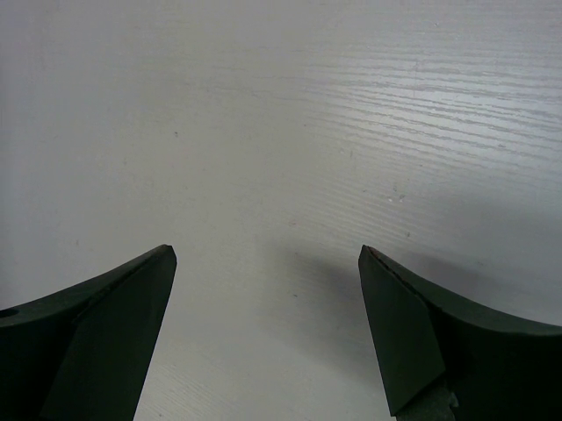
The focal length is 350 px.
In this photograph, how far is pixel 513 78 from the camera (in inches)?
6.78

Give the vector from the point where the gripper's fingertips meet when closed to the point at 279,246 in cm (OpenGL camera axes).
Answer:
(0.5, -0.6, -10.0)

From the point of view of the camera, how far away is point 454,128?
0.615 feet

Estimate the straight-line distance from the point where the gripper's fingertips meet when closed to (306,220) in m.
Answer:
0.092

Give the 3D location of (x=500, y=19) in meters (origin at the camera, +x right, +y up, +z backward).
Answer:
(0.111, 0.099, -0.172)

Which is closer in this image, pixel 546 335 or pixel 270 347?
pixel 546 335

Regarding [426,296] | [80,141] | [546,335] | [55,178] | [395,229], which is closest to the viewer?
[546,335]

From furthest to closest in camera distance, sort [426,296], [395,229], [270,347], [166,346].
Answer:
[166,346], [270,347], [395,229], [426,296]

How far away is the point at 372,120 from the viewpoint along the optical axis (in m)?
0.208

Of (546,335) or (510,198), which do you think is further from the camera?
(510,198)

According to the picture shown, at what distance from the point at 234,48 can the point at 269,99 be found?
0.049m

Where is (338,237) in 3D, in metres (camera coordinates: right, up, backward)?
(0.038, -0.014, -0.227)

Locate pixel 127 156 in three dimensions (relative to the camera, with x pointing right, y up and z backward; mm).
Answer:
(-143, 55, -318)

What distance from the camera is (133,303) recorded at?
108 millimetres

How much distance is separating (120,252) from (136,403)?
25.3 centimetres

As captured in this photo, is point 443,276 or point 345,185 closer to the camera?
point 443,276

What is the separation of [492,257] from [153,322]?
17.3 centimetres

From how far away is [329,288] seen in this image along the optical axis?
0.235 m

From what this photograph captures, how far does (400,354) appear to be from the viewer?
0.101m

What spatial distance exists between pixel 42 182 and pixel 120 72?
0.588 ft

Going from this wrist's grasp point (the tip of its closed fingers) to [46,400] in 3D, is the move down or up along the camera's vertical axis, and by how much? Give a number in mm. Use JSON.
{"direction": "down", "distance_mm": 22}

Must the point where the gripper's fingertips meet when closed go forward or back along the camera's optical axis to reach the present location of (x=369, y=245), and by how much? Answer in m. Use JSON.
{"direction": "forward", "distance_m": 0.069}

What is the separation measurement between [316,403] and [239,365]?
7.0 centimetres

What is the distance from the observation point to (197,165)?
0.278 metres

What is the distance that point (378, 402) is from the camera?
0.743 ft

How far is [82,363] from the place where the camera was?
0.081 m

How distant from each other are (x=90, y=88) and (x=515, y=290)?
38.5cm
